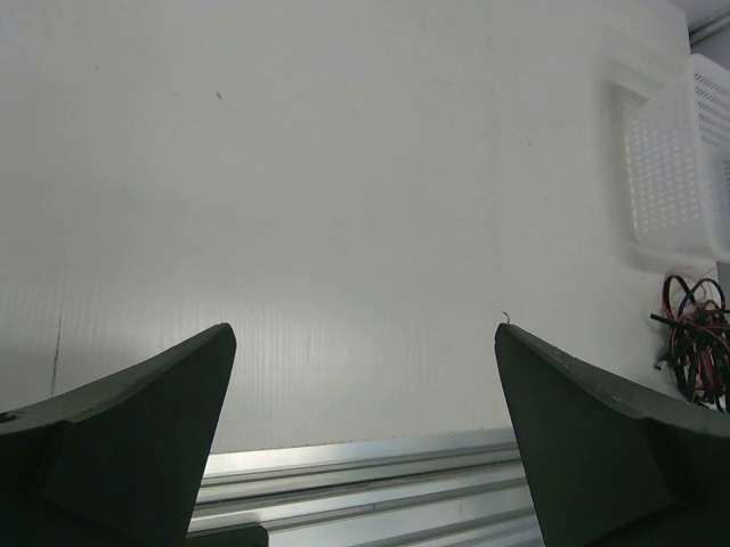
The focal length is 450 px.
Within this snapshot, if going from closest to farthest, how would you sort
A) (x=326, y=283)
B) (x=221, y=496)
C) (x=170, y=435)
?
(x=170, y=435) < (x=221, y=496) < (x=326, y=283)

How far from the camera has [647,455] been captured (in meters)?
0.068

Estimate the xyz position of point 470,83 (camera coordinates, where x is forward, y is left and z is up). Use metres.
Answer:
(0.491, -0.114, 0.217)

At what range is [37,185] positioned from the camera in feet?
0.920

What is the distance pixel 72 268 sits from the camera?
284 mm

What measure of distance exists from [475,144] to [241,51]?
252 mm

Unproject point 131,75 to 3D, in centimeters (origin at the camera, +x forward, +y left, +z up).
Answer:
(31.7, 16.8, 14.7)

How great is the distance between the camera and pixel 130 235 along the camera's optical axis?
0.303m

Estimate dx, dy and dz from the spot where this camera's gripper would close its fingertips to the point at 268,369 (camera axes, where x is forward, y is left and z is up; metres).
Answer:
(0.188, 0.073, -0.050)

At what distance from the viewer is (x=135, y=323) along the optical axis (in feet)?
0.977

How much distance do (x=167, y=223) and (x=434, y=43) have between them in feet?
1.107

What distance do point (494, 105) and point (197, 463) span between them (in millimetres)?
498

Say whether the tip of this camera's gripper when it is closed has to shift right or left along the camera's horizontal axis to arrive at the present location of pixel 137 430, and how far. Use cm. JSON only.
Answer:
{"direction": "left", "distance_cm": 4.4}

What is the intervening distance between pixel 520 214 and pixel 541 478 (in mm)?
430

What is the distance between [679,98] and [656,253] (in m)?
0.207

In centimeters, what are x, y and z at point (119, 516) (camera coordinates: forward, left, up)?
(8.2, 4.6, -4.4)

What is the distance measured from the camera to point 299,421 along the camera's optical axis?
0.345 m

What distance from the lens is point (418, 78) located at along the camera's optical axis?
0.453m

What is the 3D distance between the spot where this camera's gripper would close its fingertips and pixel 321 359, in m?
0.219

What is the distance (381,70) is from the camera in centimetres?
43.0

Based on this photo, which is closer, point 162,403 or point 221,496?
point 162,403

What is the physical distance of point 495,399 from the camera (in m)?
0.447

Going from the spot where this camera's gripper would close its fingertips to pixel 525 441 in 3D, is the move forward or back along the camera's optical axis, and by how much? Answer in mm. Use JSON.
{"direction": "back", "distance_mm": 27}

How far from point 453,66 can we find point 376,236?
0.225m

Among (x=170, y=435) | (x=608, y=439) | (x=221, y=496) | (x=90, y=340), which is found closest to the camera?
(x=608, y=439)

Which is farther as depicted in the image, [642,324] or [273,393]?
[642,324]
